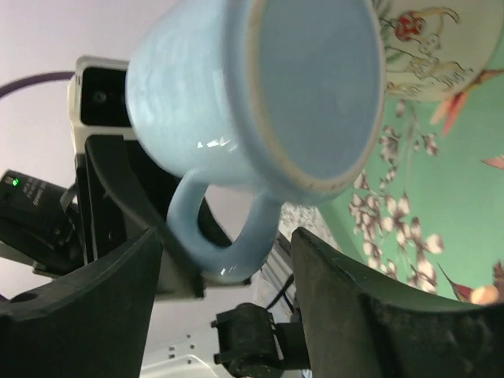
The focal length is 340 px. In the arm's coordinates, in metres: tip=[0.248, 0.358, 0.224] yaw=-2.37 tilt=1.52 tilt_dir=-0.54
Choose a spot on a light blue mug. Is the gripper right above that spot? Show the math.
Light blue mug: pixel (257, 76)
Spot straight below the gripper: right of the picture
Offset right in the picture: about 0.068 m (measured in the arm's xy plane; from this camera angle, the point appears left of the landing spot)
Offset up in the picture: about 0.026 m
Picture right, in the arm's axes = (cos(yaw), sin(yaw)) = (cos(-2.37), sin(-2.37)) = (-0.717, -0.697)
Picture up, in the arm's axes = (-sin(yaw), cos(yaw)) = (0.697, -0.717)
Move = offset right * picture right + offset up * picture up = 0.068 * (-0.717, -0.697) + 0.026 * (0.697, -0.717) = (-0.031, -0.066) m
New position = tip + move = (0.248, 0.358) + (-0.031, -0.066) = (0.217, 0.292) m
Distance to move = sqrt((-0.031)^2 + (-0.066)^2) = 0.073 m
Lined up (within 0.02 m)? 0.073 >= 0.02, so no
